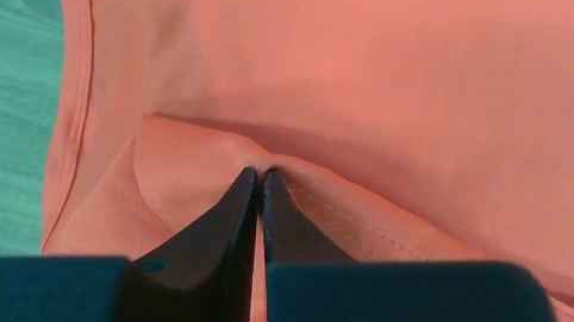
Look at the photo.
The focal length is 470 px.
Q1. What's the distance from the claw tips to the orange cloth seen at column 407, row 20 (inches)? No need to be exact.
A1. 4

